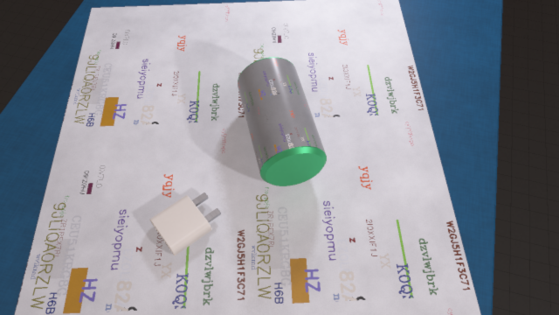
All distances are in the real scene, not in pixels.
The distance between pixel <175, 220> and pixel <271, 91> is 15.4cm.
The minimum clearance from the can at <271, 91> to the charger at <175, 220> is 5.1cm.
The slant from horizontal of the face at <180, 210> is 0°.
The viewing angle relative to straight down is 32°.
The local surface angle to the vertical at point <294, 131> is 81°.
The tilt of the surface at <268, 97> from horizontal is 16°.
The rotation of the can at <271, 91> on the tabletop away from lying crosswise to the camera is 76°.
